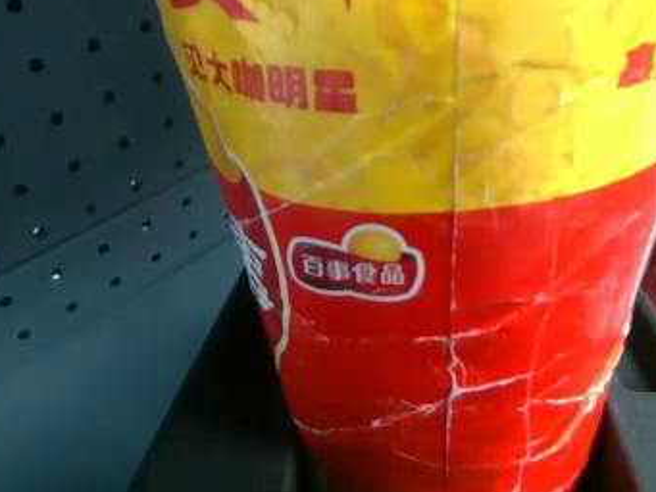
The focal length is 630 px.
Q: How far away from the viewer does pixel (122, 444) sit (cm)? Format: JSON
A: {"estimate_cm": 29}
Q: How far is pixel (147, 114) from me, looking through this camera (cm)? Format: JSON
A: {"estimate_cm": 30}
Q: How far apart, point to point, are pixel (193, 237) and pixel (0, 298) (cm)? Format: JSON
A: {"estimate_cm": 10}
